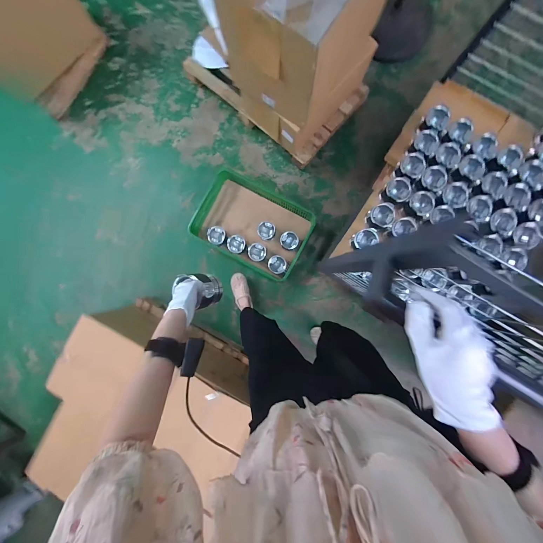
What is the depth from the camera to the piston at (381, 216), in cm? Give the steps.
Edge pixels: (368, 215), (395, 215)
Physical size across the view ~ 11.6 cm
Apparent size = 395 - 368 = 27 px
Focal length ~ 230 px
Depth = focal length * physical size / apparent size = 230 * 11.6 / 27 = 98.8 cm
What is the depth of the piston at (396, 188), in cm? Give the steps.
Edge pixels: (384, 190), (412, 190)
Physical size across the view ~ 11.8 cm
Apparent size = 412 - 384 = 28 px
Depth = focal length * physical size / apparent size = 230 * 11.8 / 28 = 96.9 cm
